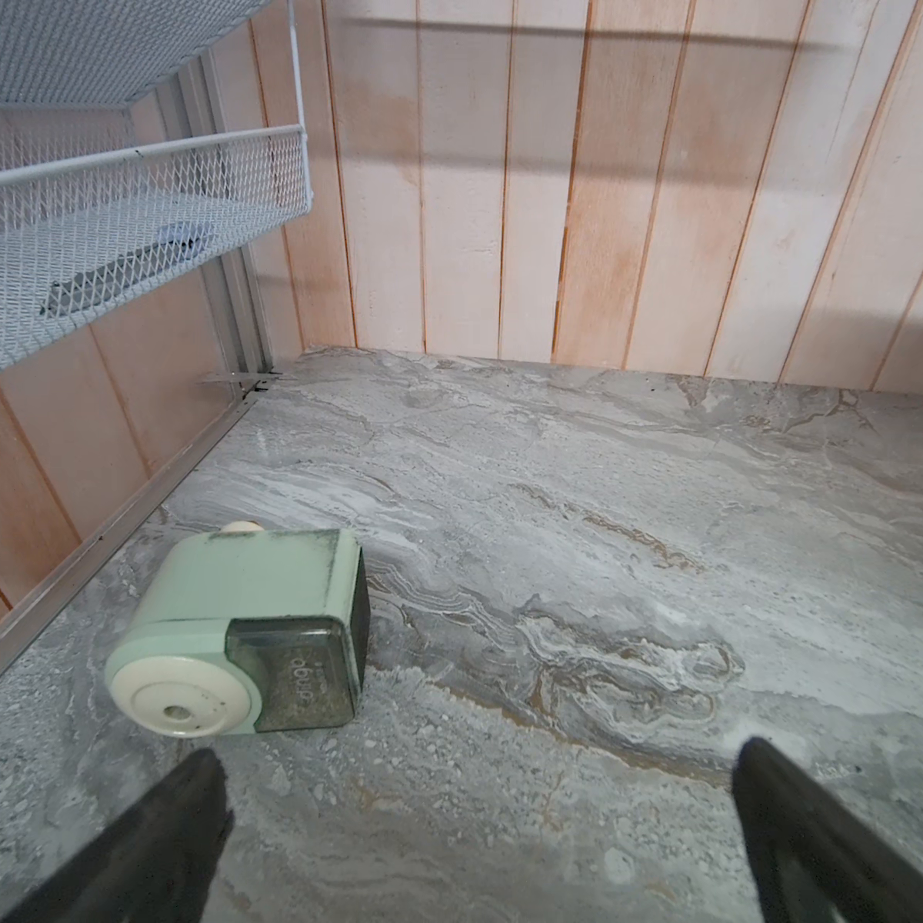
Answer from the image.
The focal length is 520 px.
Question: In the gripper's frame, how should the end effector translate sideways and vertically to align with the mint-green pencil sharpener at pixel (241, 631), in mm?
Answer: Left: 81 mm, down: 39 mm

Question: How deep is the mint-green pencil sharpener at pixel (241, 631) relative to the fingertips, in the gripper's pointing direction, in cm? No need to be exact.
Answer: 8 cm

